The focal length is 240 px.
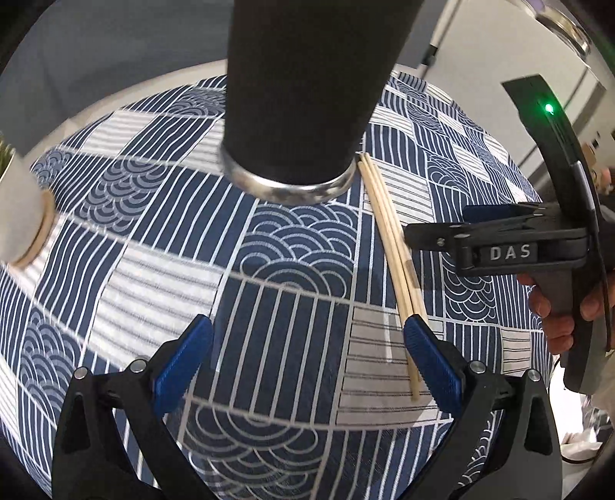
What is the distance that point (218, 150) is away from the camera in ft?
0.587

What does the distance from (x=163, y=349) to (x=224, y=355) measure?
4.1 centimetres

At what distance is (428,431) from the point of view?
10.5 centimetres

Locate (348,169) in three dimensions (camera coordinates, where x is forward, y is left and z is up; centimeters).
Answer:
(18.1, -3.4, 6.5)

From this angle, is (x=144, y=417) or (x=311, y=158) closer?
(x=144, y=417)

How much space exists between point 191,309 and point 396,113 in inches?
14.10

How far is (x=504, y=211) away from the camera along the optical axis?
158 mm

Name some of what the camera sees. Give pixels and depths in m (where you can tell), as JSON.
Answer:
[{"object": "blue patterned tablecloth", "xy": [127, 269], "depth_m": 0.116}, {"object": "tall black holder cup", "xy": [300, 96], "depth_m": 0.103}, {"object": "small white plant pot", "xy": [19, 215]}]

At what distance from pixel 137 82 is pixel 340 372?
430 millimetres

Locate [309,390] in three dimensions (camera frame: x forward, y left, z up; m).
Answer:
(0.110, -0.001, -0.074)

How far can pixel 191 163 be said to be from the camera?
166 mm

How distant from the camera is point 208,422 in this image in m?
0.090

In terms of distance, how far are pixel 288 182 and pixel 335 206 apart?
40mm

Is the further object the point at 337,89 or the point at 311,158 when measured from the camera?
the point at 311,158

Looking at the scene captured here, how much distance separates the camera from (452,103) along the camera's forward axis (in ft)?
1.365

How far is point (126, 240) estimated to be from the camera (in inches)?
4.90

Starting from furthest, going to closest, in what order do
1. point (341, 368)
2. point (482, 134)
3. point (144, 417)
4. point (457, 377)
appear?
point (482, 134) > point (341, 368) > point (457, 377) > point (144, 417)

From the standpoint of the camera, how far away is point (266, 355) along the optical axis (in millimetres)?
115
